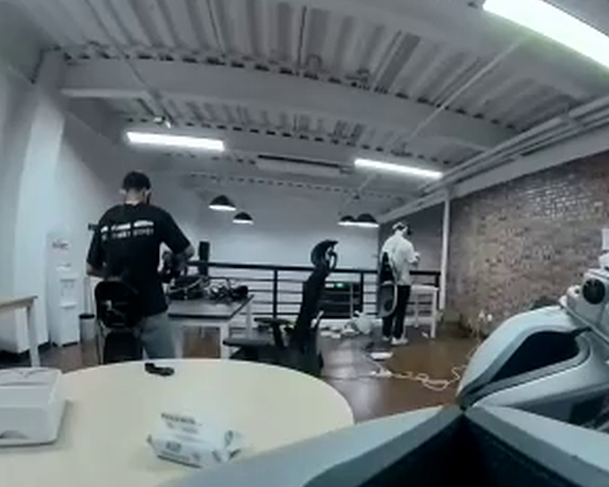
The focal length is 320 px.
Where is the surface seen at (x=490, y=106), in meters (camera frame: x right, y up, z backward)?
(1.905, 1.589, -2.931)

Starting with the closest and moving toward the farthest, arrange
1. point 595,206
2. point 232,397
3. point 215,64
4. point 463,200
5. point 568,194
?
point 232,397, point 595,206, point 568,194, point 215,64, point 463,200

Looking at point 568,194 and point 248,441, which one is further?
point 568,194

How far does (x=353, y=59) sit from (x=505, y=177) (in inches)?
99.93

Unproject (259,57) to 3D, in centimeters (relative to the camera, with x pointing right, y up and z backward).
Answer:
(-53.6, 174.2, -301.6)

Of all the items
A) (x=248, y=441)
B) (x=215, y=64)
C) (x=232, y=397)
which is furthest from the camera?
(x=215, y=64)

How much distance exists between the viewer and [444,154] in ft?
15.239

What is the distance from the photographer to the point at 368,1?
5.493ft

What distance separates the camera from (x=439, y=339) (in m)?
4.116

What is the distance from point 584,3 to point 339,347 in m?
4.306

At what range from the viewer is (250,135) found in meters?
5.028

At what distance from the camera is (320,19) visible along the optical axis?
2.323m

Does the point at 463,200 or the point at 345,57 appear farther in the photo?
the point at 463,200

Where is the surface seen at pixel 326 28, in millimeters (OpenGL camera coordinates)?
(48, 1735, -2413)

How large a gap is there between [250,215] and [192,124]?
1717 mm

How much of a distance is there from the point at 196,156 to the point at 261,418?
219.76 inches

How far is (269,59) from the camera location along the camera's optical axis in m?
3.037

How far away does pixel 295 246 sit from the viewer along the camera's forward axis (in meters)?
5.738

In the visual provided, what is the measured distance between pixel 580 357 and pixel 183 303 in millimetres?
2696

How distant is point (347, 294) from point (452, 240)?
2.046 m

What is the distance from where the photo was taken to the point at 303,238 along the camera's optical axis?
5734 mm

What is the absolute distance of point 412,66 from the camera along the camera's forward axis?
8.682ft

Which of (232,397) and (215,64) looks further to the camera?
(215,64)
